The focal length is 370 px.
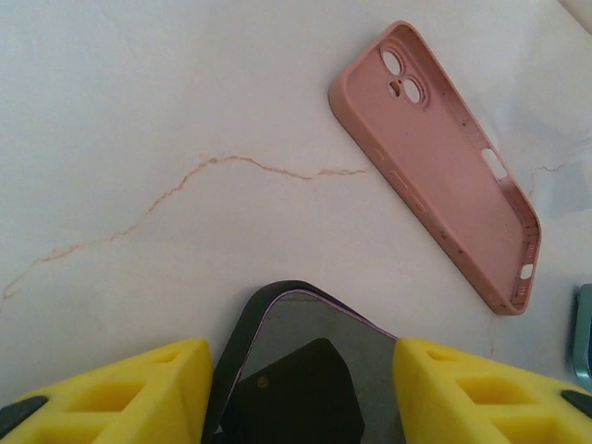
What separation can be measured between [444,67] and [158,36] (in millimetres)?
170

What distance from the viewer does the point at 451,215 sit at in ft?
0.59

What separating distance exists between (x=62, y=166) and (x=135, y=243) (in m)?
0.03

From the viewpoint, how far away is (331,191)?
14.1cm

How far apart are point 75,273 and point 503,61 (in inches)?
12.06

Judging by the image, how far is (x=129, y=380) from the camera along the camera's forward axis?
0.231 feet

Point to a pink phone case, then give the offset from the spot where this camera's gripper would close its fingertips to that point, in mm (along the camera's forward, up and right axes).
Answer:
(444, 157), offset (94, 68, 75)

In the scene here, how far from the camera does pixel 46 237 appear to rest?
0.09 meters

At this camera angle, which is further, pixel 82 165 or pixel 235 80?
pixel 235 80

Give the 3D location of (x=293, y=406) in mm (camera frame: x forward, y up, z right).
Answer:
(102, -52, -1)

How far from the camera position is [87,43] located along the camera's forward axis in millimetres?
103

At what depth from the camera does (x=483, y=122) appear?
227 millimetres

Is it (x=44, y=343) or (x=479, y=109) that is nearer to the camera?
(x=44, y=343)

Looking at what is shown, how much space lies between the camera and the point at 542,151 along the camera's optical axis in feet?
0.89

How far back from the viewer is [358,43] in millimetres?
174

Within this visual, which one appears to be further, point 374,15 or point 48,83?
point 374,15

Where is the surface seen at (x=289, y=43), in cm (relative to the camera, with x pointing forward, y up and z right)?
(14.7, 7.3, -0.3)
